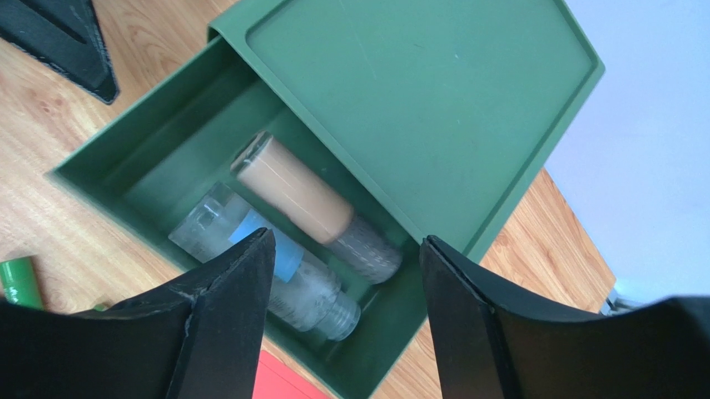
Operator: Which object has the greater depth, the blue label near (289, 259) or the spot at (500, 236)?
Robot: the spot at (500, 236)
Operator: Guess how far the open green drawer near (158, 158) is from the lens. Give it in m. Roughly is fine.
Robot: 0.20 m
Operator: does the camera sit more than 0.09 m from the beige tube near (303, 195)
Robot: yes
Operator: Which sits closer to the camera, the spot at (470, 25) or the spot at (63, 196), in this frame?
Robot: the spot at (470, 25)
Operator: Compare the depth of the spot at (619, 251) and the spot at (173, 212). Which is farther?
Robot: the spot at (619, 251)
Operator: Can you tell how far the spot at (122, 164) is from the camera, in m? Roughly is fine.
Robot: 0.19 m
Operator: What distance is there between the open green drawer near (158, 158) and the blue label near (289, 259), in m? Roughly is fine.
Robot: 0.10 m
